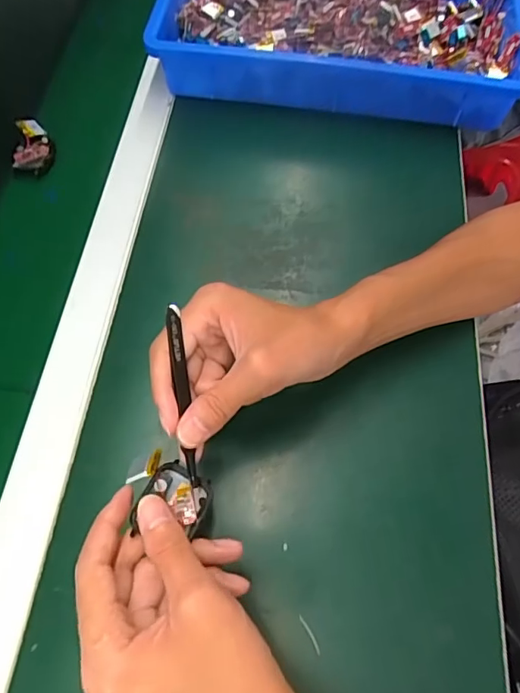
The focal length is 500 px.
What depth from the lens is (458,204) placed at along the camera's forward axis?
1.507 feet

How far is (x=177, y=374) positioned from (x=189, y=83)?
0.35 m

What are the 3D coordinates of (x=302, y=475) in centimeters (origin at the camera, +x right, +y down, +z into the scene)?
(3.1, 9.1, 35.8)

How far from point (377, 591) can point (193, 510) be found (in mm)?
137

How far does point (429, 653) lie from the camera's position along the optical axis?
31.1cm

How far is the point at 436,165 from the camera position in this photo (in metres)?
0.49

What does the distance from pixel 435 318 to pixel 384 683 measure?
0.801 feet

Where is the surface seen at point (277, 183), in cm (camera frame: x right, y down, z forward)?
(1.7, -15.5, 47.5)

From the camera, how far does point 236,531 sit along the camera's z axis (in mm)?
340

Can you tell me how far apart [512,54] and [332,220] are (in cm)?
24.9

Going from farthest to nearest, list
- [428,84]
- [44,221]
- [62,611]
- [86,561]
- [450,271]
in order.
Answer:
[44,221]
[428,84]
[450,271]
[62,611]
[86,561]

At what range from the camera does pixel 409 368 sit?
1.276 feet

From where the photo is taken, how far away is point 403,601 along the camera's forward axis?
323 mm

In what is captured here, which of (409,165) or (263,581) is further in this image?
(409,165)

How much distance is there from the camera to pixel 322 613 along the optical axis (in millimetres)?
320

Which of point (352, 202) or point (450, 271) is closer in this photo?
point (450, 271)

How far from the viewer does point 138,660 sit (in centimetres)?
22.9

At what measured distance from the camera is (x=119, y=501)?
0.936ft

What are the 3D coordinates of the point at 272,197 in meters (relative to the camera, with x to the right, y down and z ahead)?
(0.012, -0.139, 0.468)

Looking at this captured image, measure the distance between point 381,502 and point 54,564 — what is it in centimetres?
22.1

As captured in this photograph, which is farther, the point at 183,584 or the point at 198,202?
the point at 198,202

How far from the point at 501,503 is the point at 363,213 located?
280mm

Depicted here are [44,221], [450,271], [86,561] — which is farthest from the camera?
[44,221]
